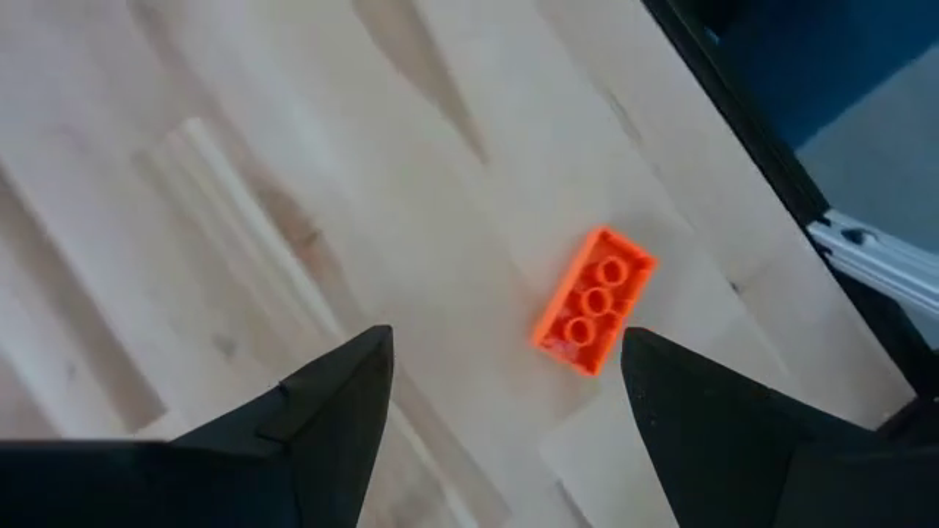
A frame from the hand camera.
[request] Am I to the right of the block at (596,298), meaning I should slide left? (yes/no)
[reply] no
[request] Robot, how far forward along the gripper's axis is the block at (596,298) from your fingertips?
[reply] around 0.11 metres
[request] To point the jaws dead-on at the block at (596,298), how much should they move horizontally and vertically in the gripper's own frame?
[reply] 0.05 metres to the right / 0.04 metres down
